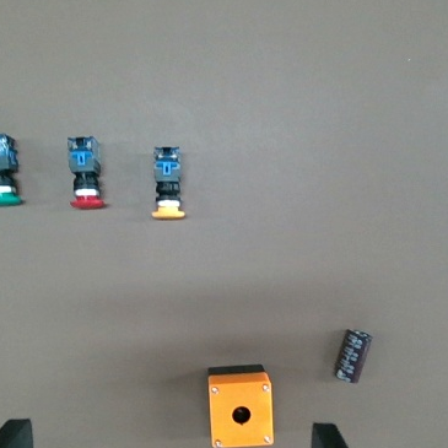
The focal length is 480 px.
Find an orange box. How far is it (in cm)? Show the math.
Position in the image: (238, 389)
Edge pixels: (239, 366), (243, 446)
Apparent span = √((243 − 239)² + (446 − 366)²) = 80 px
Actual span ≈ 9.2 cm
Depth = focal length × actual span / apparent span = 480 × 9.2 / 80 = 55.2 cm
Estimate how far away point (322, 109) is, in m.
0.572
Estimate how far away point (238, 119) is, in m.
0.571
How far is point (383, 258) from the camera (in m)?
0.594
